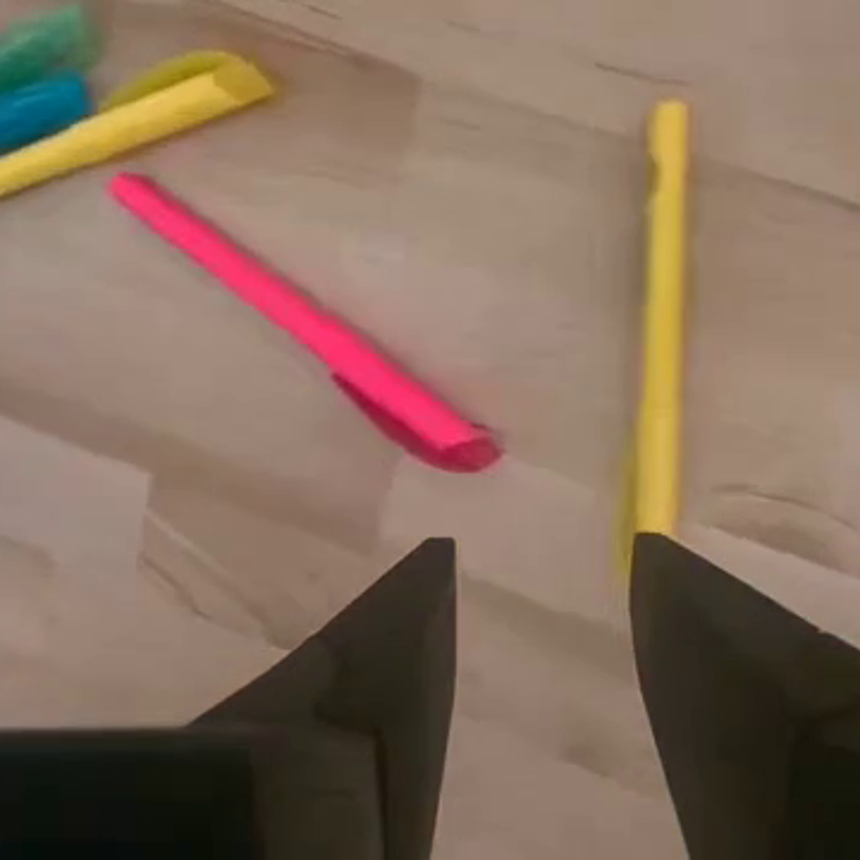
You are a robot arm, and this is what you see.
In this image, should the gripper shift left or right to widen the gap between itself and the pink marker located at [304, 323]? Right.
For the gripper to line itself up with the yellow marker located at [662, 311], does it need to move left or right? Right.
